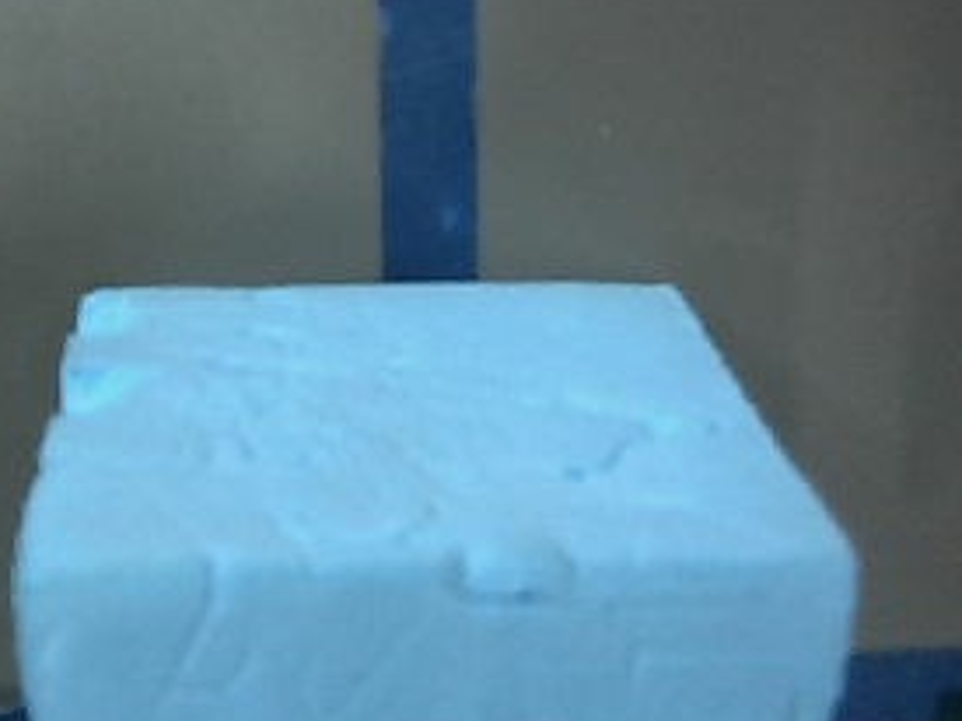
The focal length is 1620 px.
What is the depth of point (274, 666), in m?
0.11
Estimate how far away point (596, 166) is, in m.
0.17
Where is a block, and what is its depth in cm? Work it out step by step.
Location: (435, 600)
Opposite edges: (19, 635), (848, 635)
Span in pixels = 848 − 19 = 829 px
Actual span ≈ 5.7 cm
Depth = focal length × actual span ÷ span in pixels = 1620 × 5.7 ÷ 829 = 11.1 cm
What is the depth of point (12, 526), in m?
0.18
